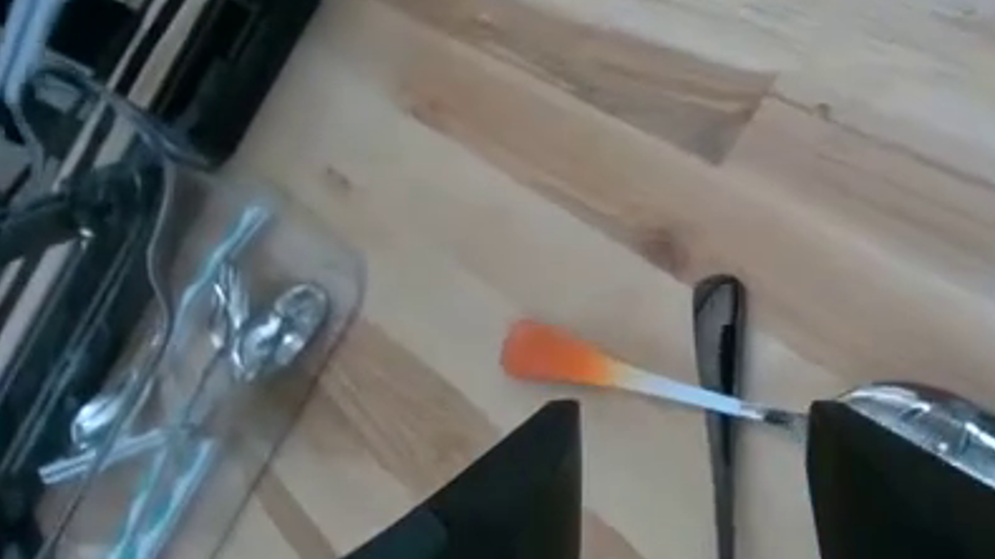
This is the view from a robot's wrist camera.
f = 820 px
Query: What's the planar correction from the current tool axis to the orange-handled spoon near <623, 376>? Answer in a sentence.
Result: It's 1.0 cm to the left and 7.6 cm down in the gripper's frame.
